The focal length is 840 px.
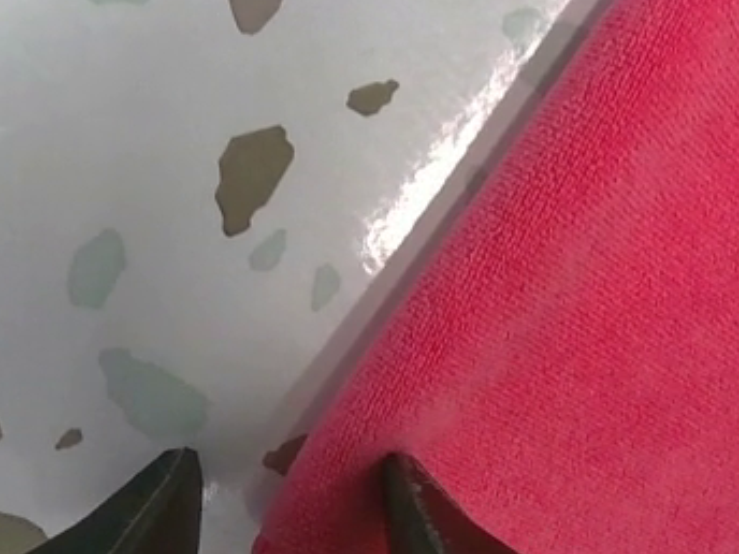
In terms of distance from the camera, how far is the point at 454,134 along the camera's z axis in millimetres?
146

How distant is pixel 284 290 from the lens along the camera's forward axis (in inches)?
5.71

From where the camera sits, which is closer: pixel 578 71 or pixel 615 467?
pixel 578 71

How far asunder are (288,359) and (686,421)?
0.08m

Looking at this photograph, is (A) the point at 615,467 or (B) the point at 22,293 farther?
(A) the point at 615,467

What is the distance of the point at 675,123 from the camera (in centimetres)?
14.7

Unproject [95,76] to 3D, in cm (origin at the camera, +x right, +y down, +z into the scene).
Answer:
(-4.2, -3.1, 12.9)

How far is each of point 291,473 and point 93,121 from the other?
0.228ft

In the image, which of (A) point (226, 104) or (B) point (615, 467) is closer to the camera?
(A) point (226, 104)

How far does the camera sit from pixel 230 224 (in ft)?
0.46

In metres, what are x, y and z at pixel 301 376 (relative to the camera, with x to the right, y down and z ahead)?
(-0.012, 0.018, 0.150)

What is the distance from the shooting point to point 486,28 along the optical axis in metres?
0.14

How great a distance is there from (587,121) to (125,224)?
0.08 meters

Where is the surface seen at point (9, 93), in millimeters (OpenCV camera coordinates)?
(-55, -28, 126)

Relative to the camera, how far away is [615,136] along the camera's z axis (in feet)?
0.47

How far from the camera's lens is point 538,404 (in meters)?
0.16

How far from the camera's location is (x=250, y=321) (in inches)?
5.70

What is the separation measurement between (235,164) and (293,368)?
38 millimetres

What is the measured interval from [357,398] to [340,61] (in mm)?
57

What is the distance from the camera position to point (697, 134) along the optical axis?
0.15 m

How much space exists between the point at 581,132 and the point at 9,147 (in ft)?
0.30
